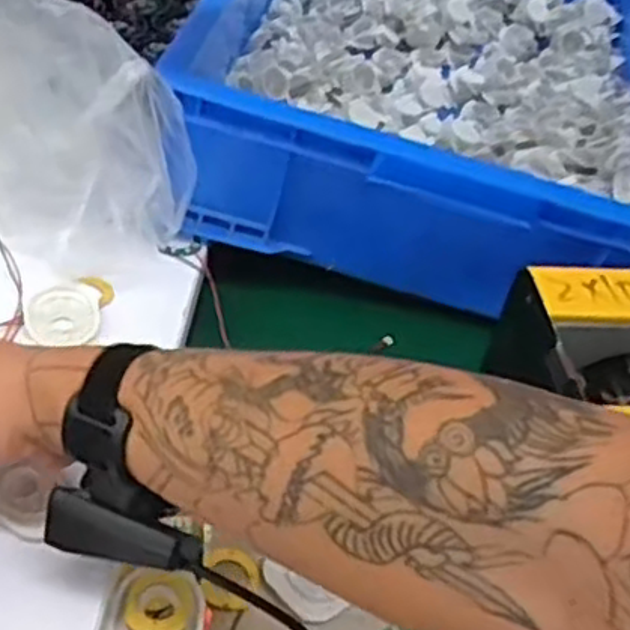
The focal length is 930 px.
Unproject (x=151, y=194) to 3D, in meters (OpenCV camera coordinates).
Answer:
(-0.110, -0.080, 0.618)

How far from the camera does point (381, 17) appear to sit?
985 millimetres

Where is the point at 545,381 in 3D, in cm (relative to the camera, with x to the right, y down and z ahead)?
(11.0, 3.3, 46.8)

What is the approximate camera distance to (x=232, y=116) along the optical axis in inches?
24.48

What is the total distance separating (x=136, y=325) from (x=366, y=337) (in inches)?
7.09

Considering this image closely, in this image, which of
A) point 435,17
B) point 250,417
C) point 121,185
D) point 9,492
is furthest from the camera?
point 435,17

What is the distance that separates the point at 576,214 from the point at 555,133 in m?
0.240

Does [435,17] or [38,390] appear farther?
[435,17]

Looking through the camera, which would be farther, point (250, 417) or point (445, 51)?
point (445, 51)

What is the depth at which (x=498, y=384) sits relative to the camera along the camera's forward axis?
0.317 metres

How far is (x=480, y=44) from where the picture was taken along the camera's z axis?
1008 millimetres

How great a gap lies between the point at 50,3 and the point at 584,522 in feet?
1.486

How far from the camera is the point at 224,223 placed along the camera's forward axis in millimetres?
684

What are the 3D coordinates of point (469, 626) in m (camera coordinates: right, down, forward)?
(0.050, 0.102, 0.305)

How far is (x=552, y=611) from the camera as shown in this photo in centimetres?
28.2

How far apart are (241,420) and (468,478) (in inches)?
3.76

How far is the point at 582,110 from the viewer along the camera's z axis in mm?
859

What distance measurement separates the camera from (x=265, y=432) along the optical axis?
0.345m

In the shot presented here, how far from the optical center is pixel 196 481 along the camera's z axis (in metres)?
0.371

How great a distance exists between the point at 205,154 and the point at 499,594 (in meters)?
0.445

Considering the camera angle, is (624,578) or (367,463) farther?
(367,463)

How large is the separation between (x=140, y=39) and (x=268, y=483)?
1.937 feet

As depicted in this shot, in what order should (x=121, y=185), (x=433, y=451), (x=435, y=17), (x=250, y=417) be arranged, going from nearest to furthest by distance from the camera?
(x=433, y=451), (x=250, y=417), (x=121, y=185), (x=435, y=17)
